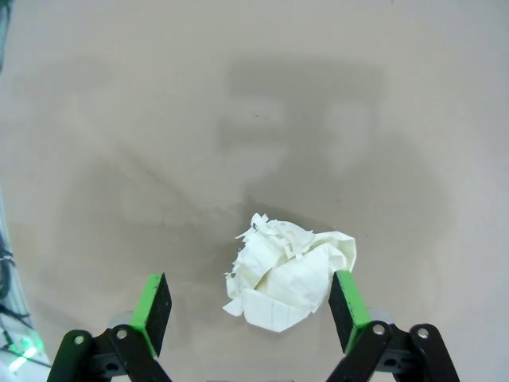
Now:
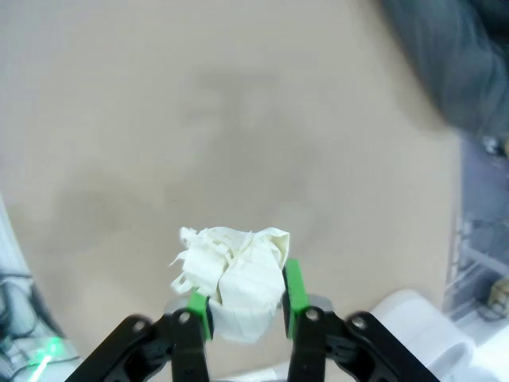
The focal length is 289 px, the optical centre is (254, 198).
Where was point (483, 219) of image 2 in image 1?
out of view
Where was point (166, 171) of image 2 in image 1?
hidden
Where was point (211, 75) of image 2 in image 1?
[428, 174]
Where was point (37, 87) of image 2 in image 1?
[94, 58]
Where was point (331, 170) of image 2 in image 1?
[480, 341]
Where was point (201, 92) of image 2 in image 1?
[401, 198]
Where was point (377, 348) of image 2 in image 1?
on the gripper
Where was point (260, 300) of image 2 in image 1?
moved
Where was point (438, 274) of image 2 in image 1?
out of view
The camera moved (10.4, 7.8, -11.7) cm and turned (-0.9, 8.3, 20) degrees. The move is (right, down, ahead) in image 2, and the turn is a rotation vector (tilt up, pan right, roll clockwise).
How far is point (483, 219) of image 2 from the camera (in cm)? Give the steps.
Match in image 1: out of view, so can't triangulate
Estimated depth ≈ 36.5 cm
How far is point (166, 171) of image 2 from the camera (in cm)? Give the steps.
Match in image 1: hidden, so can't triangulate
Estimated depth ≈ 28.3 cm
